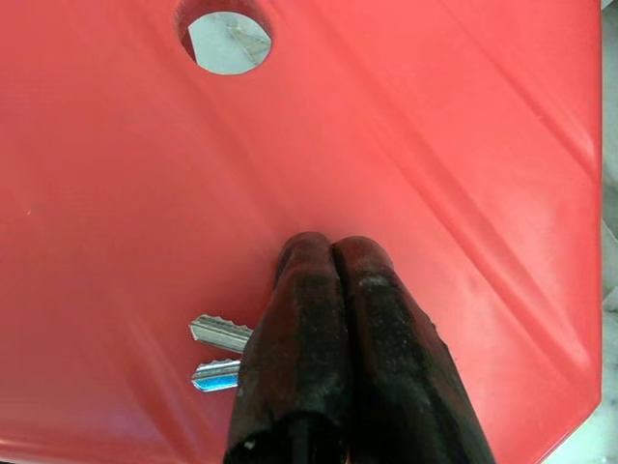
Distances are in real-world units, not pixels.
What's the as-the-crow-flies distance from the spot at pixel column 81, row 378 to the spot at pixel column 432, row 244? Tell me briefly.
About 9.6 centimeters.
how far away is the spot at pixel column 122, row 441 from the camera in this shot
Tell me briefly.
Maybe 8.8 centimeters.
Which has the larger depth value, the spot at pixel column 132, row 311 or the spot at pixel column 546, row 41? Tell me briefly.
Farther: the spot at pixel column 546, row 41
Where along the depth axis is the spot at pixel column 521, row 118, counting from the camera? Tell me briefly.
About 12.2 centimeters from the camera.
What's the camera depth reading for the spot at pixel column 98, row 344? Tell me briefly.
9.3 centimeters.
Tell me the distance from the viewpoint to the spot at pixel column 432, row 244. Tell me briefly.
Approximately 11.1 centimeters.
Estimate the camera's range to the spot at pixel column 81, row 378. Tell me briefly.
Close to 9.1 centimeters.
